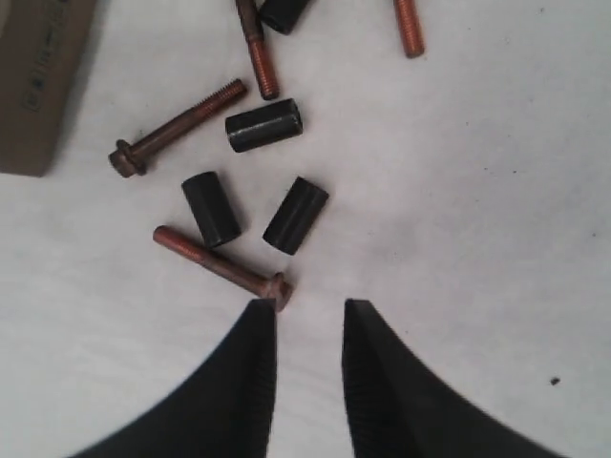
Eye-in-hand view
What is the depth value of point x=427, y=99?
Roughly 9.2 inches.
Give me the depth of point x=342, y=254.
Roughly 9.5 inches.
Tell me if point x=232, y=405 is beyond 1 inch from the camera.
Yes.
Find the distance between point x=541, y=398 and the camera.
Roughly 9.2 inches.
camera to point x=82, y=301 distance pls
Roughly 9.5 inches.
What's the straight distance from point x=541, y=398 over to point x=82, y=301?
Roughly 9.2 inches.
